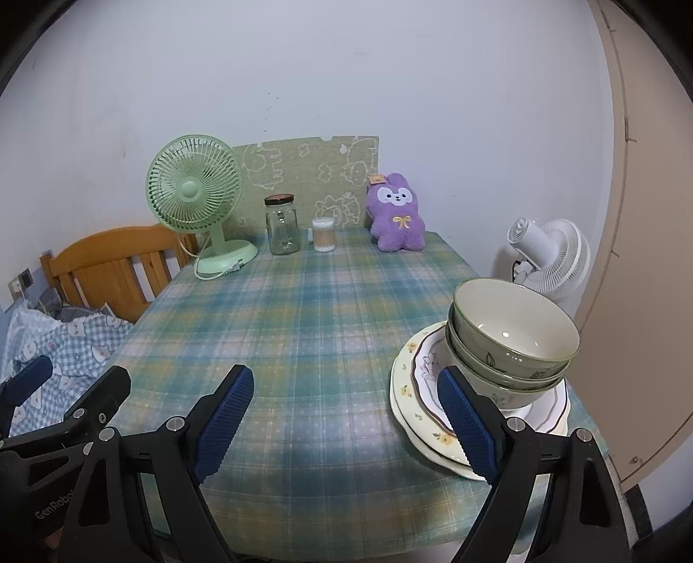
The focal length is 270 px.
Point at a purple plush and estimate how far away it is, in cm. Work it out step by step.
Position in the image: (395, 212)
Endpoints: (370, 218), (418, 209)
Apparent size = sqrt((418 - 370)^2 + (218 - 209)^2) = 49 px
Real size ≈ 12.1 cm
Distance = focal length * real size / apparent size = 270 * 12.1 / 49 = 66.7 cm
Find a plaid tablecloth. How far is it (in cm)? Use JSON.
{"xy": [312, 312], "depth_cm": 43.0}
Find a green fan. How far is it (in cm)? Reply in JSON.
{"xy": [195, 199], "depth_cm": 44.2}
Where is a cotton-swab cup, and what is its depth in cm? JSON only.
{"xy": [324, 235], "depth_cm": 61.8}
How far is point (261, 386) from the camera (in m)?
0.30
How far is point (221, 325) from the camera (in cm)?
40.5
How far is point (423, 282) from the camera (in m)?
0.50
